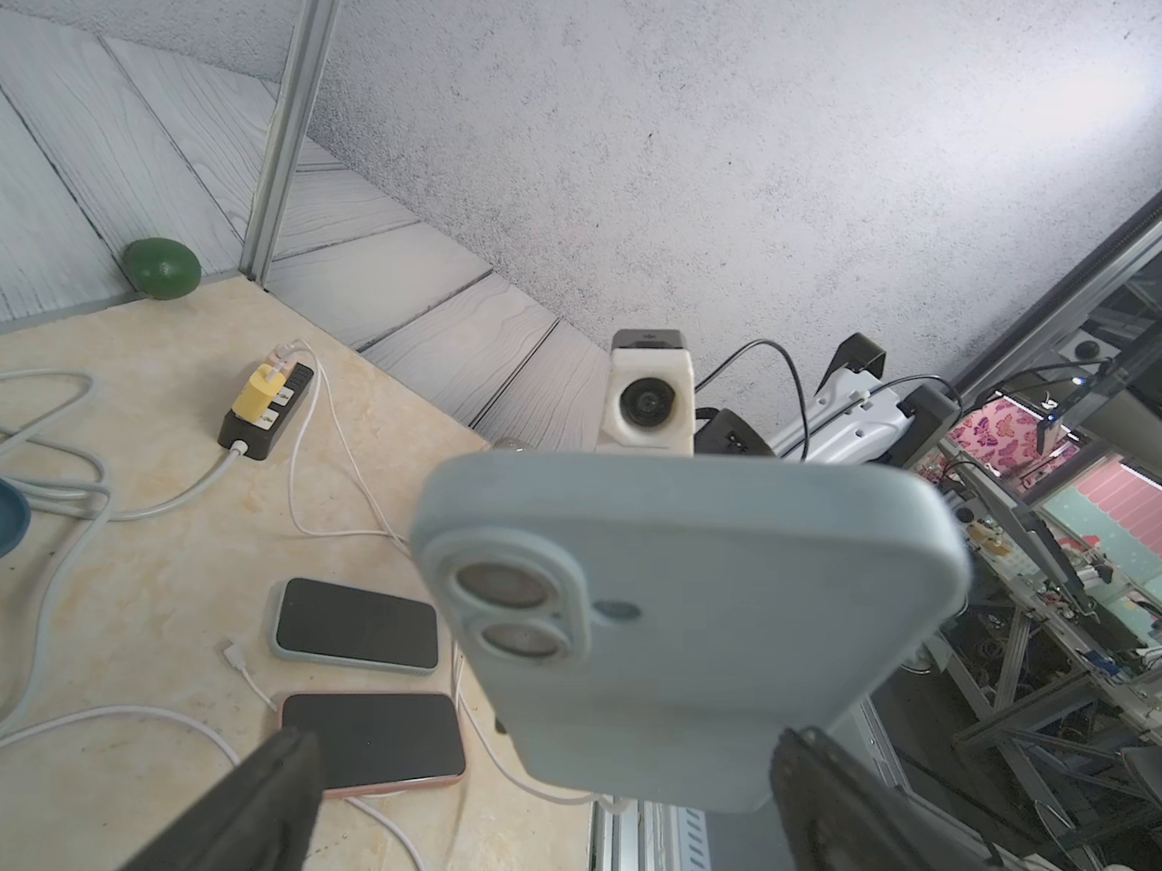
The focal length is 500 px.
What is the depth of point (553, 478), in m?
0.07
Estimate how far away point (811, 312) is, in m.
0.72
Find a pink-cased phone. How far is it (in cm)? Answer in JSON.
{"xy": [374, 740], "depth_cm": 38.2}
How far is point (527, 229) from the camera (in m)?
0.73
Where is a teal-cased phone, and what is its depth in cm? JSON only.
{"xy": [355, 625], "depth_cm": 44.1}
